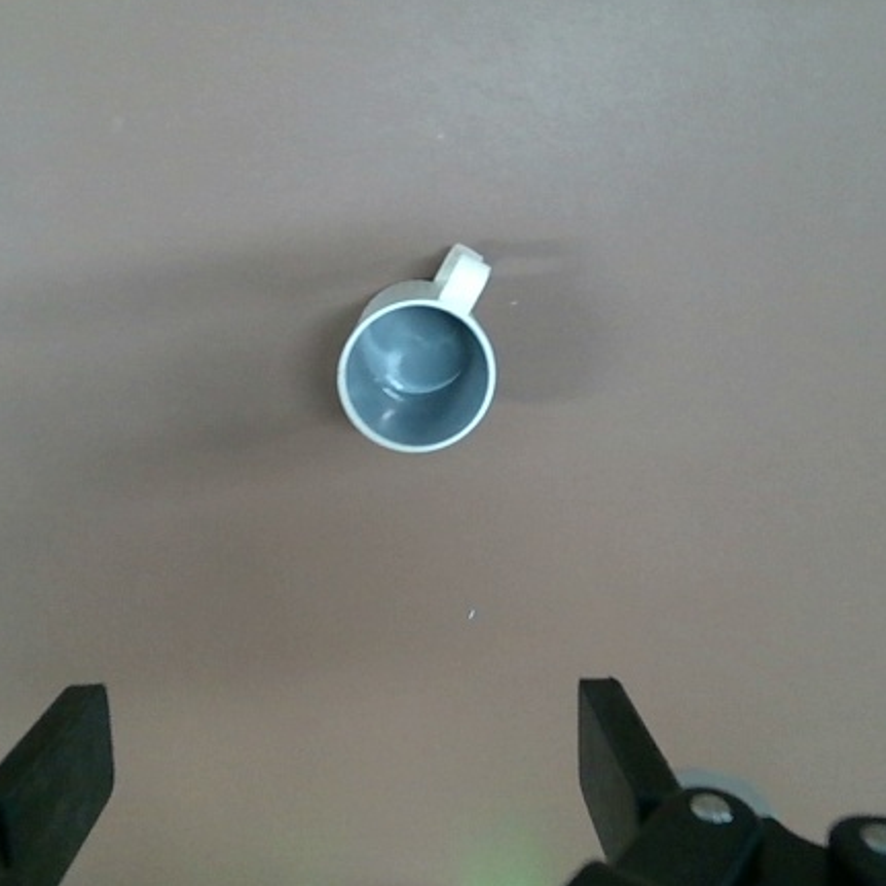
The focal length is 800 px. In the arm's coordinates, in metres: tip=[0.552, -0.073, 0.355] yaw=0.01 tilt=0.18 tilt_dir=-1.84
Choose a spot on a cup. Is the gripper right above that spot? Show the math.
Cup: pixel (416, 379)
Where the gripper would land: (403, 339)
Offset right in the picture ≈ 0.008 m
Offset up in the picture ≈ -0.025 m
Picture right, in the arm's axes = (cos(yaw), sin(yaw)) = (cos(0.01), sin(0.01)) = (1.000, 0.010)
Picture up, in the arm's axes = (-sin(yaw), cos(yaw)) = (-0.010, 1.000)
Move = offset right × picture right + offset up × picture up = 0.008 × (1.000, 0.010) + (-0.025) × (-0.010, 1.000) = (0.008, -0.025) m
New position = tip + move = (0.552, -0.073) + (0.008, -0.025) = (0.560, -0.098) m
Length of the move = √(0.008² + (-0.025)²) = 0.026 m
Lined up (within 0.02 m)? 0.026 ≥ 0.02, so no
